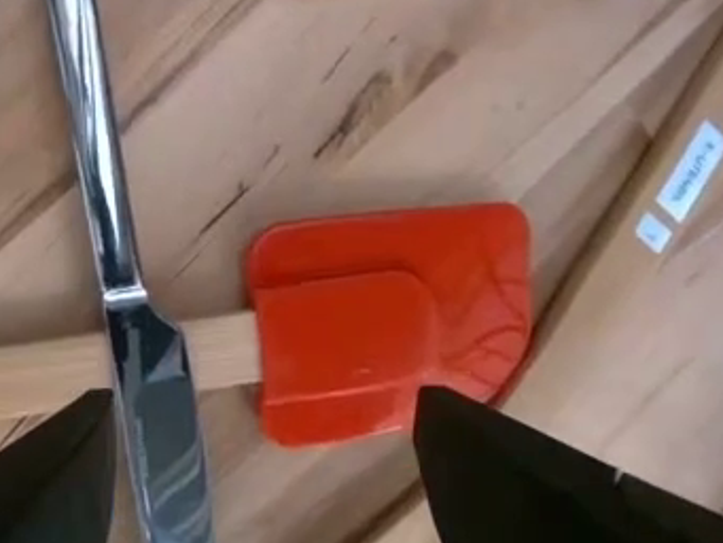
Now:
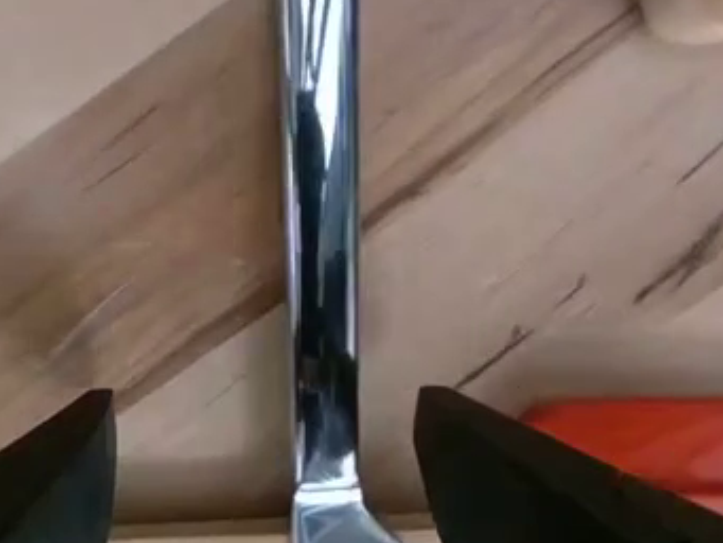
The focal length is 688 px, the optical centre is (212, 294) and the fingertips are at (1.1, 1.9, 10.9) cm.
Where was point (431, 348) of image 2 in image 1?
[184, 203]
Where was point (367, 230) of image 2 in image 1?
[127, 128]
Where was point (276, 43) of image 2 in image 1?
[47, 20]
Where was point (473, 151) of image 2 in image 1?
[185, 71]
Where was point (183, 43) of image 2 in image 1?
out of view
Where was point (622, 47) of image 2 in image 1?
out of view
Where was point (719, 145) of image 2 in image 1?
[343, 54]
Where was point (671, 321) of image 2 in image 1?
[340, 168]
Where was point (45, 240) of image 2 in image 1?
out of view
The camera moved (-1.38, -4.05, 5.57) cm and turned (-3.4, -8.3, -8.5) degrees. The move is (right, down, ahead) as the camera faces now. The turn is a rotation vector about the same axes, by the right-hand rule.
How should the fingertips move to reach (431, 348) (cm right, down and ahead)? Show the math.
In image 1: (184, 203)
Lens distortion: small
With the camera's turn undone = (184, 203) rotated by (3.4, 8.3, 8.5) degrees = (301, 165)
Parallax in y = 165 − 348 = -183 px
Pixels from centre = 165 − 294 = -129 px
Depth = (focal length × move down − pixels from centre × move ahead) / parallax = (688 × (-4.05) − (-129) × 5.57) / (-183) = (-2786.4 − (-718.53)) / (-183) = -2067.87 / (-183) = 11.3 cm
Right of the camera = (x − centre x) × depth / focal length = (431 − 212) × 11.3 / 688 = 3.6 cm
Down from the camera = (y − centre y) × depth / focal length = (348 − 294) × 11.3 / 688 = 0.9 cm
From the fingertips = (right, down, depth) − fingertips = (3.6, 0.9, 11.3) − (1.1, 1.9, 10.9) = (2.5, -1.0, 0.4) cm
Between the fingers? maybe
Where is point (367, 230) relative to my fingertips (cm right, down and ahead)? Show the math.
In image 1: (127, 128)
Lens distortion: small
With the camera's turn undone = (127, 128) rotated by (3.4, 8.3, 8.5) degrees = (255, 82)
Parallax in y = 82 − 230 = -148 px
Pixels from centre = 82 − 294 = -212 px
Depth = (focal length × move down − pixels from centre × move ahead) / parallax = (688 × (-4.05) − (-212) × 5.57) / (-148) = (-2786.4 − (-1180.84)) / (-148) = -1605.56 / (-148) = 10.8 cm
Right of the camera = (x − centre x) × depth / focal length = (367 − 212) × 10.8 / 688 = 2.4 cm
Down from the camera = (y − centre y) × depth / focal length = (230 − 294) × 10.8 / 688 = -1.0 cm
From the fingertips = (right, down, depth) − fingertips = (2.4, -1.0, 10.8) − (1.1, 1.9, 10.9) = (1.3, -2.9, -0.1) cm
Between the fingers? no
